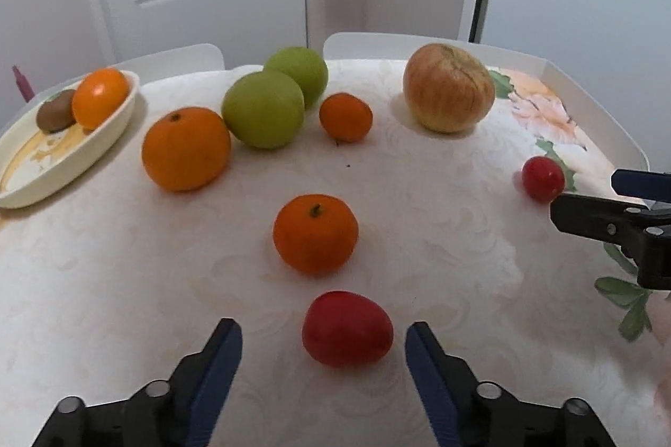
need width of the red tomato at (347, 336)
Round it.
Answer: 3 cm
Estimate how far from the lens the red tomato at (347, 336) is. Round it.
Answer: 11 cm
